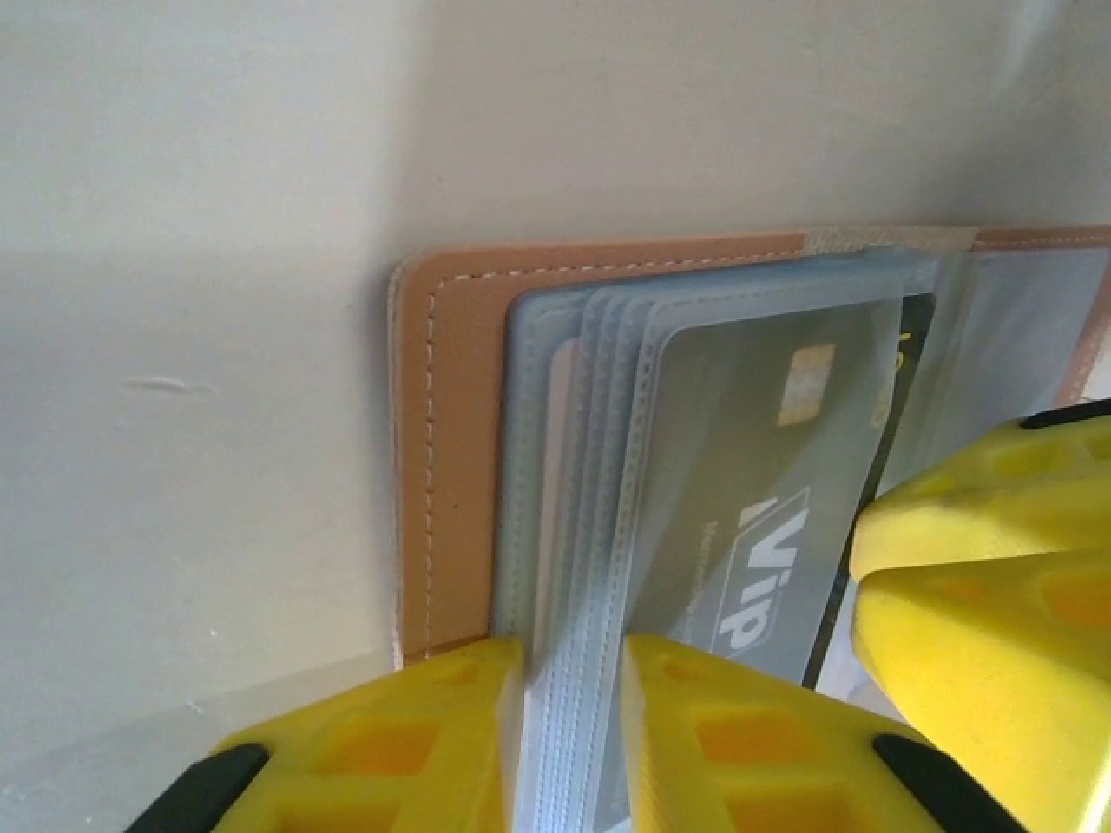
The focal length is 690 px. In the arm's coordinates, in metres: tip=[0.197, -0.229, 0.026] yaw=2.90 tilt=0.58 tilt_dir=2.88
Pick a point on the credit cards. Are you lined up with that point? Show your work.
Credit cards: at (764, 504)
Where the gripper would land: (567, 669)
Offset right in the picture ≈ 0.031 m
Offset up in the picture ≈ 0.017 m
Picture right, in the arm's axes = (cos(yaw), sin(yaw)) = (cos(2.90), sin(2.90)) = (-0.971, 0.239)
Picture up, in the arm's axes = (-sin(yaw), cos(yaw)) = (-0.239, -0.971)
Move = offset right × picture right + offset up × picture up = 0.031 × (-0.971, 0.239) + 0.017 × (-0.239, -0.971) = (-0.034, -0.009) m
Target = tip + move = (0.197, -0.229) + (-0.034, -0.009) = (0.163, -0.238) m
Length of the move = √((-0.034)² + (-0.009)²) = 0.035 m
Lined up (within 0.02 m)? 0.035 ≥ 0.02, so no
